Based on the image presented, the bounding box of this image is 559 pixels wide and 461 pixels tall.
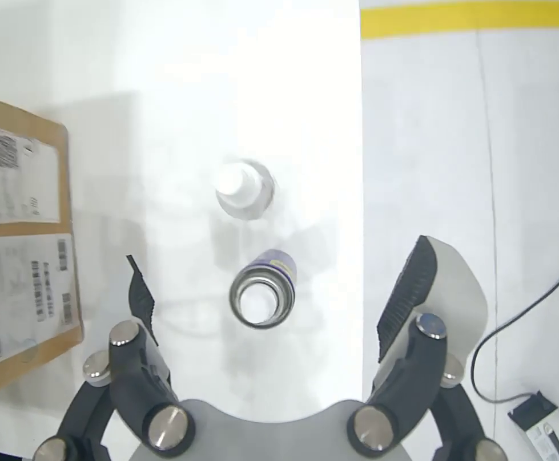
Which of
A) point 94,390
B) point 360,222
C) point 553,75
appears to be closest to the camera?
point 94,390

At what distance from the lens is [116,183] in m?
0.277

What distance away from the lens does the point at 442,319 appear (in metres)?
0.076

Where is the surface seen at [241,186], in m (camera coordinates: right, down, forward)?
(-0.019, -0.021, 0.137)

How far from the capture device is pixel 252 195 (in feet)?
0.488

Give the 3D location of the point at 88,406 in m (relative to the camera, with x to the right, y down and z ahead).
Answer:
(-0.053, 0.049, 0.075)

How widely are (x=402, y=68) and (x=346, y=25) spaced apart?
67.8cm

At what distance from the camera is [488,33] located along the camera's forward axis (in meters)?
0.750

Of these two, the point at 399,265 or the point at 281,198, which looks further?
the point at 399,265

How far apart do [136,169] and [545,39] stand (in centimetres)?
117.5

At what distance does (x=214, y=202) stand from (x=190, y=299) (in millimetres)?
101

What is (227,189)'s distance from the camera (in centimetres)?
13.6

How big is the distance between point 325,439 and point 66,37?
396mm

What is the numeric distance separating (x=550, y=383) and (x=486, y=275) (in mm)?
405

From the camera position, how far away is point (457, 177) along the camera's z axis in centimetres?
78.7

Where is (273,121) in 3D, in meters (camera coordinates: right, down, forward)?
(-0.007, -0.100, 0.257)

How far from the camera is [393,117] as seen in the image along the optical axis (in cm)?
79.3

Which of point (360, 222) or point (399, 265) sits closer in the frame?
point (360, 222)

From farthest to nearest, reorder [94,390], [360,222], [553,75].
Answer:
[553,75]
[360,222]
[94,390]

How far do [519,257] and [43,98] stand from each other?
3.637ft

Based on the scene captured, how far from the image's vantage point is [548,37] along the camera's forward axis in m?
0.733

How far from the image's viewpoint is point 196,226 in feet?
0.898

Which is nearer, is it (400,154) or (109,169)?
(109,169)
